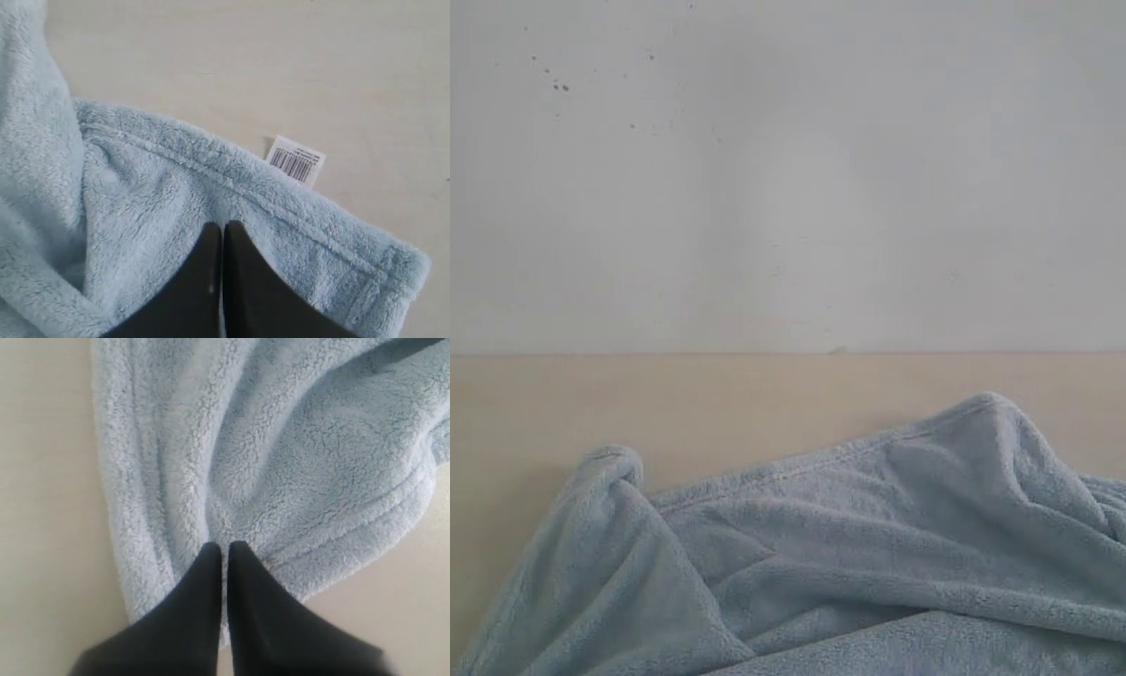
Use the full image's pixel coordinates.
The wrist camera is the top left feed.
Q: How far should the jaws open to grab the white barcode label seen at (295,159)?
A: From the image, the width of the white barcode label seen at (295,159) is estimated at 0.8 in.
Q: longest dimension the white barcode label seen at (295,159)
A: The real-world length of the white barcode label seen at (295,159) comes to approximately 1.2 in.
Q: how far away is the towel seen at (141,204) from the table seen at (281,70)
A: The estimated distance from the towel seen at (141,204) to the table seen at (281,70) is 4.6 in.
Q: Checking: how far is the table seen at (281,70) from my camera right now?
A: The scene depth at the table seen at (281,70) is 8.5 in.
